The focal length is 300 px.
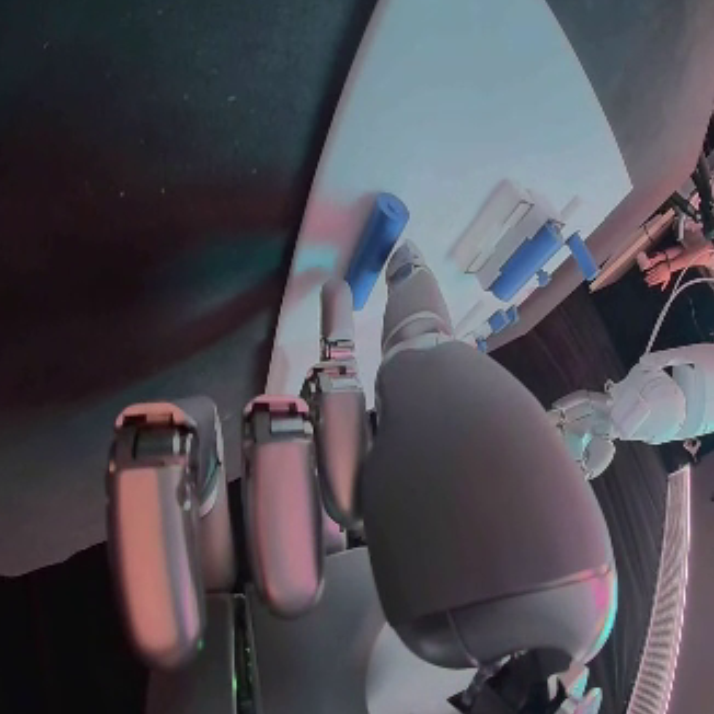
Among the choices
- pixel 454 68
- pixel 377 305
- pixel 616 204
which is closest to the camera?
pixel 454 68

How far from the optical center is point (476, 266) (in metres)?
0.176

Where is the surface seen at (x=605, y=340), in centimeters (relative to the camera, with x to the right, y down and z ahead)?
(207.7, -13.1, 190.7)

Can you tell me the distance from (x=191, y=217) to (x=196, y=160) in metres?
0.017

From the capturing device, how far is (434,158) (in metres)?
0.108

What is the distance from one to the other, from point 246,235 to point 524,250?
167 millimetres

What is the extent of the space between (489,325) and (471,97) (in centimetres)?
27.9

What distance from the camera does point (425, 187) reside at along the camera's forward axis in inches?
4.69

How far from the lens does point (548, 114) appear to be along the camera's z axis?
105mm

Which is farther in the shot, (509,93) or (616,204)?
(616,204)

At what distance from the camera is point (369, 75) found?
0.232 ft

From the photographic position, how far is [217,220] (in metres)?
0.090

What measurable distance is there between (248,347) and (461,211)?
0.128m

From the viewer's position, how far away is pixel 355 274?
0.133m

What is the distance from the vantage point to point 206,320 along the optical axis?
0.403 ft

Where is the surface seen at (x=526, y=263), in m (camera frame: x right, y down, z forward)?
(0.114, -0.052, 0.176)

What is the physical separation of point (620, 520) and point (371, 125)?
233.1cm

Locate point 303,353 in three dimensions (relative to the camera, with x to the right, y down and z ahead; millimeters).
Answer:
(-34, -2, 185)

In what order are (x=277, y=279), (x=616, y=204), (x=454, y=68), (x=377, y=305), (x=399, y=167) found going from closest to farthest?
(x=454, y=68), (x=399, y=167), (x=277, y=279), (x=377, y=305), (x=616, y=204)

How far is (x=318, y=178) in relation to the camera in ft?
0.308

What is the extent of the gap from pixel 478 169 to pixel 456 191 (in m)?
0.014

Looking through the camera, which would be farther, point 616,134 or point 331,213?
point 616,134

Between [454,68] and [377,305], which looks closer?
[454,68]
